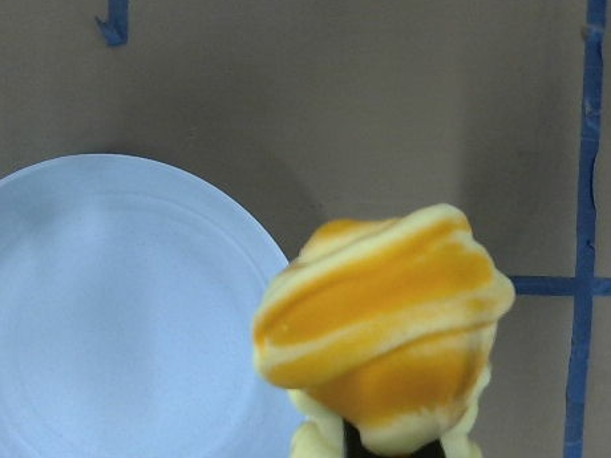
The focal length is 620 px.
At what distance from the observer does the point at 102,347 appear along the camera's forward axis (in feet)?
1.076

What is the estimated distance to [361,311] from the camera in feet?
0.422

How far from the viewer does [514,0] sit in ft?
1.010

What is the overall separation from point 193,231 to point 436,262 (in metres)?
0.204

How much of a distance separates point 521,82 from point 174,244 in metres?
0.197

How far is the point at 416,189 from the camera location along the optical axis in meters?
0.317

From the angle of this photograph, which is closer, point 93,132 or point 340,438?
point 340,438

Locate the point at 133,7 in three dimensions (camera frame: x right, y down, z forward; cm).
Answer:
(-8.6, -11.2, 31.5)

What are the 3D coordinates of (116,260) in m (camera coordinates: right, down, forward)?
(-0.097, 0.016, 0.324)

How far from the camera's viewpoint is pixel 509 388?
1.065 feet

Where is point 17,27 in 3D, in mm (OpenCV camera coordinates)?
(-145, -102, 318)

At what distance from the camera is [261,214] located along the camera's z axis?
0.322m

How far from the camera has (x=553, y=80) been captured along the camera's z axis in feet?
1.019

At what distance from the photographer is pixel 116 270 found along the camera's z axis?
1.066 feet

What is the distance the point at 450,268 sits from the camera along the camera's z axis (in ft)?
0.428

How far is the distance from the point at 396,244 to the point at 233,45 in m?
0.213

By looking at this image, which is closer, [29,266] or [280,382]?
[280,382]

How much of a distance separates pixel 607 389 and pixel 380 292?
0.832ft

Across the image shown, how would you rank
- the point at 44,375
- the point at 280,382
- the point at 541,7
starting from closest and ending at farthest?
the point at 280,382 → the point at 541,7 → the point at 44,375

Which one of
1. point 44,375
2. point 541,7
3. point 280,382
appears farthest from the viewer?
point 44,375

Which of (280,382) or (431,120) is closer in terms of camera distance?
(280,382)

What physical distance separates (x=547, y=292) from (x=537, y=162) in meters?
0.069

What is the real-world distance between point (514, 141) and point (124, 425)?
0.829ft
